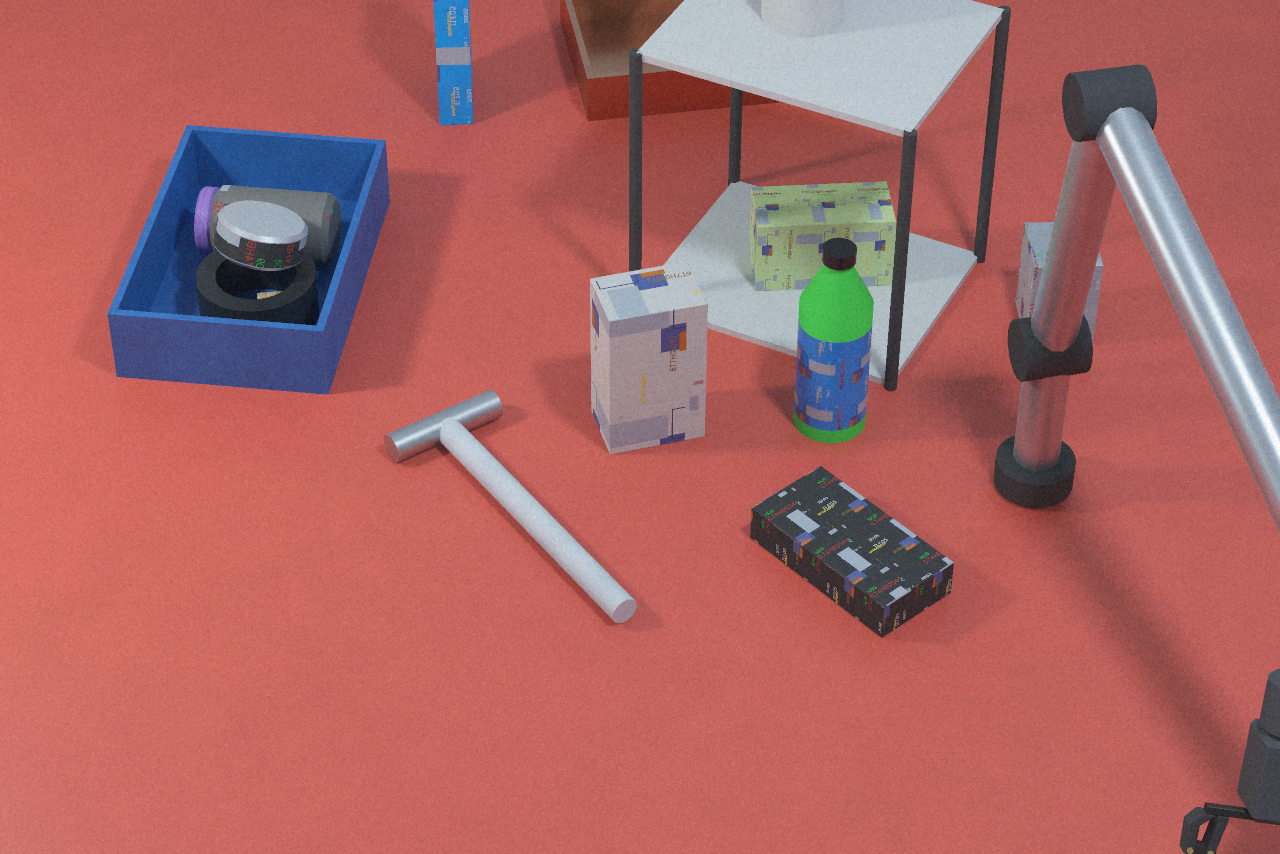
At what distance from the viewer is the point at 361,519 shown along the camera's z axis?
99.70 inches

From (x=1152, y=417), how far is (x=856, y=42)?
0.437 m

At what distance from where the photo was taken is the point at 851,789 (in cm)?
229.7

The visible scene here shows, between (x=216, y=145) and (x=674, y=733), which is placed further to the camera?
(x=216, y=145)

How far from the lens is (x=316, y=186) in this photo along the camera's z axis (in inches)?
113.13

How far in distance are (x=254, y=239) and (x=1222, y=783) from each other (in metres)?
1.007

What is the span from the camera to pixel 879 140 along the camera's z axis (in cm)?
296.5

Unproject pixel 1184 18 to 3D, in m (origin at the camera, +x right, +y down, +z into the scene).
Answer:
(0.592, -0.444, 3.139)

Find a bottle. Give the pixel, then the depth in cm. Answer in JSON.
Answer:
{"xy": [833, 348], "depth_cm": 253.8}

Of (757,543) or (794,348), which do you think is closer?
(757,543)

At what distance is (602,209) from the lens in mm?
2875

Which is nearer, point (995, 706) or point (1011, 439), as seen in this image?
point (995, 706)

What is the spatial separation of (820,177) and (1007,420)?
40.4 cm

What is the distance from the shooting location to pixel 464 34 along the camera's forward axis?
9.551 feet

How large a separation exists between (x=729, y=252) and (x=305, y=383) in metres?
0.444

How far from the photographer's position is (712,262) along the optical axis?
9.183 feet

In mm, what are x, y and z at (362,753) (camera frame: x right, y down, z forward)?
(-223, 263, 2324)

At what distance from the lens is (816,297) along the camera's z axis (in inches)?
99.32

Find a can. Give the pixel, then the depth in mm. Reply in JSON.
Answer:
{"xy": [260, 235], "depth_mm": 2668}
